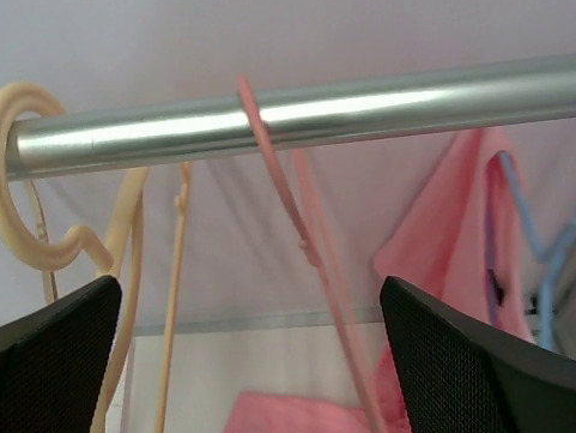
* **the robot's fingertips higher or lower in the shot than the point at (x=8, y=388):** higher
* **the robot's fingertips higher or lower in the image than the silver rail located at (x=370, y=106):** lower
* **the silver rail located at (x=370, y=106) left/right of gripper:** right
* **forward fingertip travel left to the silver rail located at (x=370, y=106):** 4 cm
